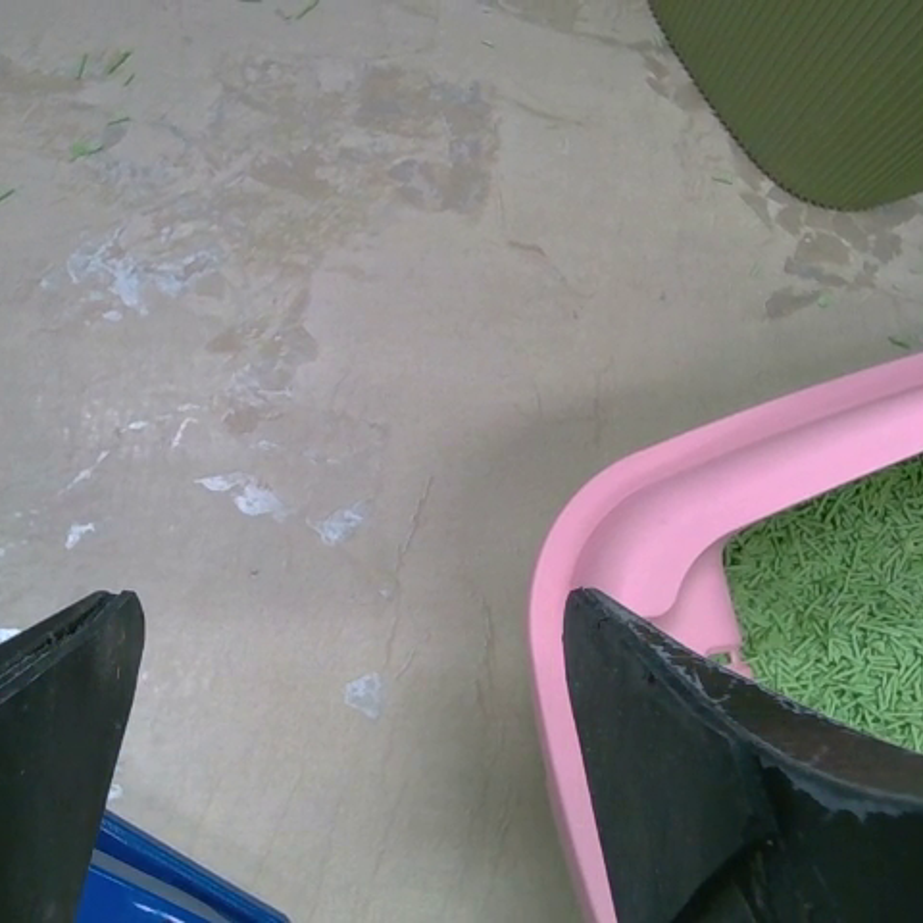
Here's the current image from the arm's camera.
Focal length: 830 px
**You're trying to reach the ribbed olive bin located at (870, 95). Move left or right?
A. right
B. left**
A

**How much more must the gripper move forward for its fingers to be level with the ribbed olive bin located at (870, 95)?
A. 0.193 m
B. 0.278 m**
B

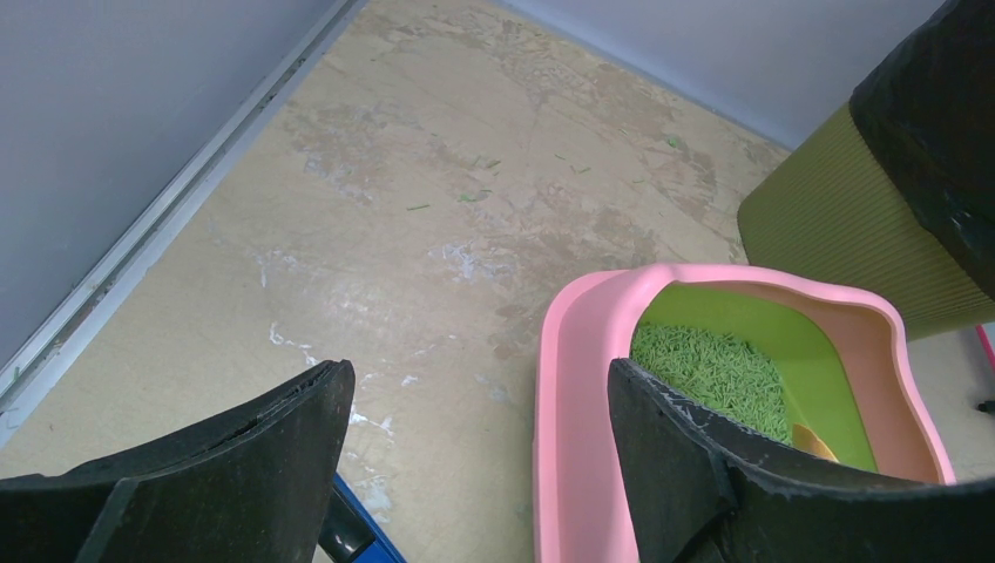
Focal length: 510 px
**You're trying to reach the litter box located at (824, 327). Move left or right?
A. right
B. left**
A

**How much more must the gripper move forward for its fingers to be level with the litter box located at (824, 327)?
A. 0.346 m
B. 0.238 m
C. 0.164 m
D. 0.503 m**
C

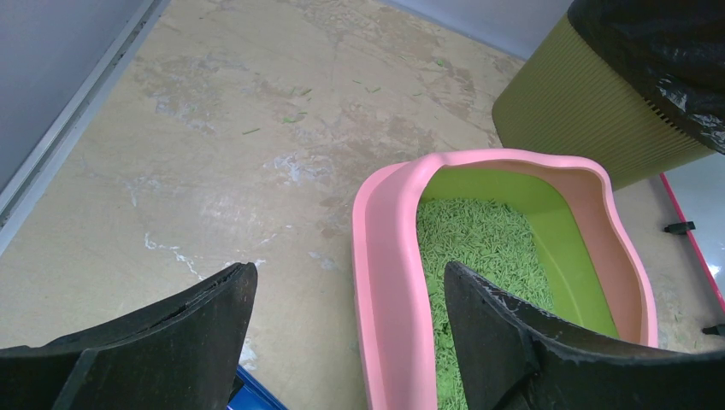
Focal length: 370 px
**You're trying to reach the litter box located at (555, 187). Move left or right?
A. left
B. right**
B

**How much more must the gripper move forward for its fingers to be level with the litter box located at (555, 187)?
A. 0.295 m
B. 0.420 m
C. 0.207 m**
C

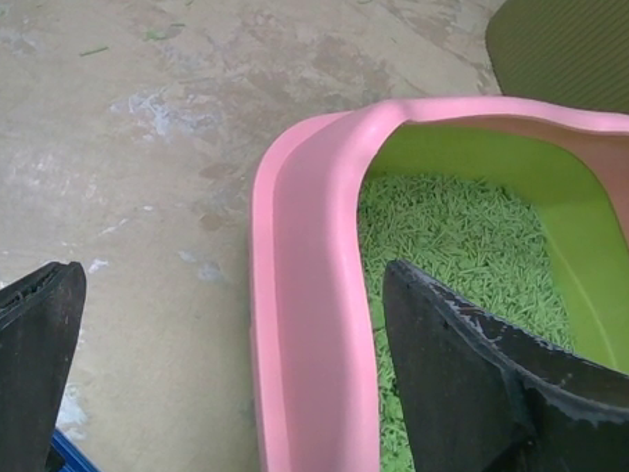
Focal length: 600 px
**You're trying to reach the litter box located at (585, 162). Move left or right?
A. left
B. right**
B

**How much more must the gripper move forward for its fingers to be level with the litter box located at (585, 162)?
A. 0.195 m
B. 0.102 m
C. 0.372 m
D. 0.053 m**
A

